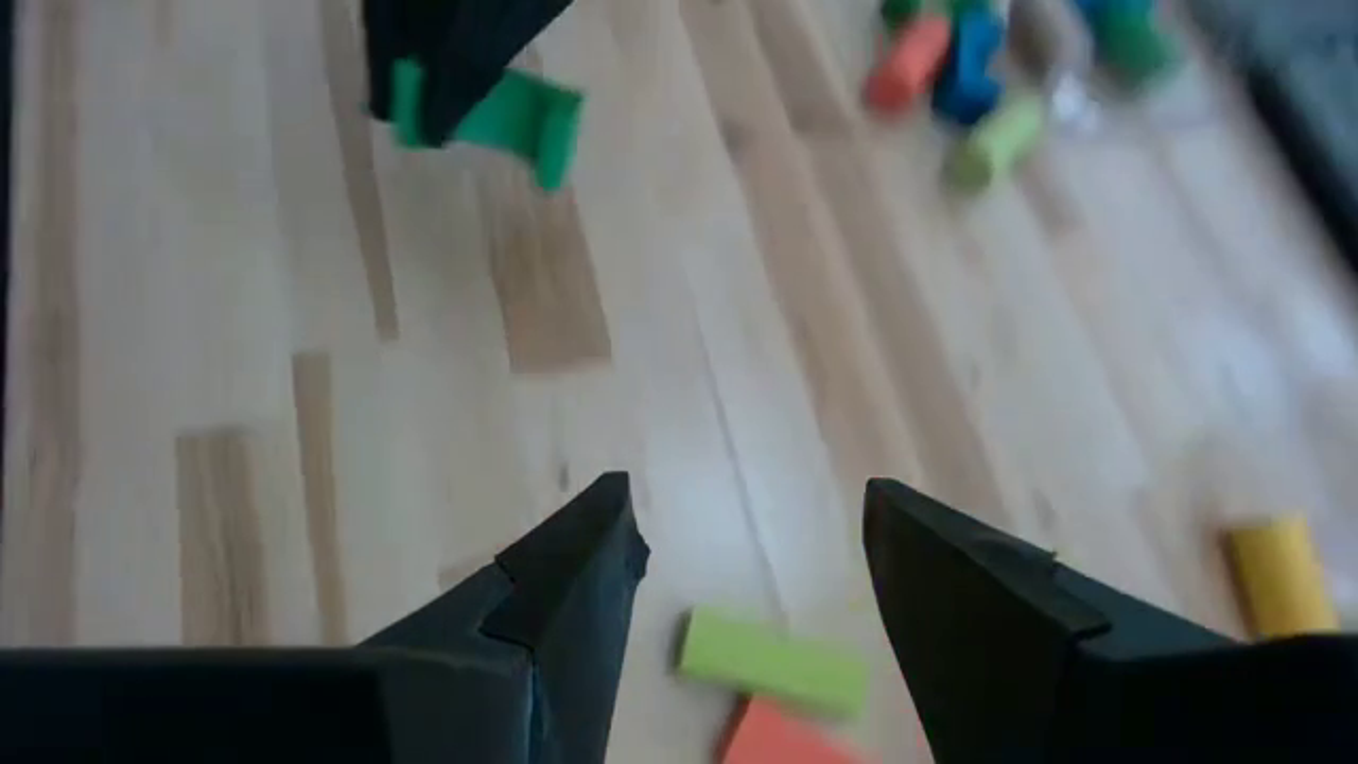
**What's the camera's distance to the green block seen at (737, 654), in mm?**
The green block seen at (737, 654) sits about 267 millimeters away.

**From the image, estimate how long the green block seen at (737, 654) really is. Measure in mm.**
I'd put the green block seen at (737, 654) at 76 millimeters.

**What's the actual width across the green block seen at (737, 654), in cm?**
2.2 centimeters wide.

